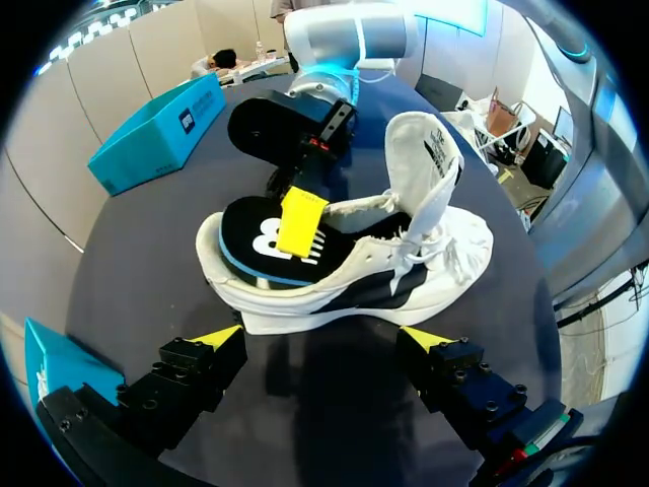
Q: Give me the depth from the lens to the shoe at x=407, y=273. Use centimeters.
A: About 15.3 cm from the camera.
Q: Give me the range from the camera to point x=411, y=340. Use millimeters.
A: I'd estimate 92 mm.
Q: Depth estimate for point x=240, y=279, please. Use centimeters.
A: Somewhere near 13.5 cm.
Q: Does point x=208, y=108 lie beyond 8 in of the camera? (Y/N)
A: Y
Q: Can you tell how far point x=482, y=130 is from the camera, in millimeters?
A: I'd say 1059 mm.
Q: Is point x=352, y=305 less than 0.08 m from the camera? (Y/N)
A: N
